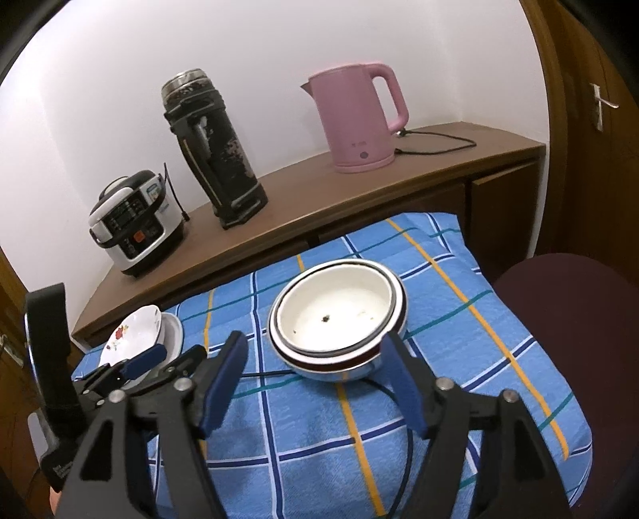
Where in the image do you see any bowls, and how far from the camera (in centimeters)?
(340,319), 25.2 centimetres
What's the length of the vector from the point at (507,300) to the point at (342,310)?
33.0 centimetres
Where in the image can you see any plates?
(135,331)
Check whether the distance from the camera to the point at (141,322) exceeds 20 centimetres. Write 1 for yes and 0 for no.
1
